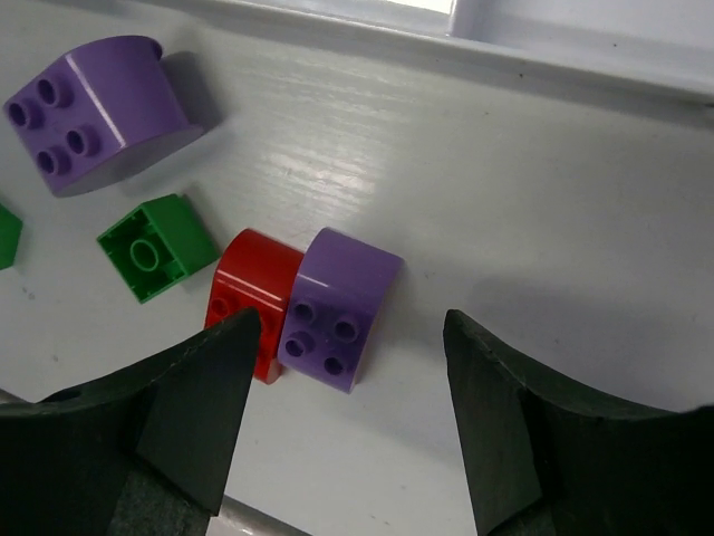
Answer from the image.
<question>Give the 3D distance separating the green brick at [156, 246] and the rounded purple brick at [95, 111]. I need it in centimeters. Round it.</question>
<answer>about 5 cm</answer>
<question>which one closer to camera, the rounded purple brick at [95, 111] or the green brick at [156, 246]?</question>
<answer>the rounded purple brick</answer>
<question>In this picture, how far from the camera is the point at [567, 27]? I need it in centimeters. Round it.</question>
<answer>about 12 cm</answer>
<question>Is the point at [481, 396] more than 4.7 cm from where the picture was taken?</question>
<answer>yes</answer>
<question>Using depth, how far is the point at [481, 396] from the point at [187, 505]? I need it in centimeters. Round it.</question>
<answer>about 7 cm</answer>
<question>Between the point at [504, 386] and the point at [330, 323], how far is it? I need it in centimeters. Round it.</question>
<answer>about 8 cm</answer>
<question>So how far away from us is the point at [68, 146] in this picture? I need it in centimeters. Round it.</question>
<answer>about 14 cm</answer>
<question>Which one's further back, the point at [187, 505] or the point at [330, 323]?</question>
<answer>the point at [330, 323]</answer>
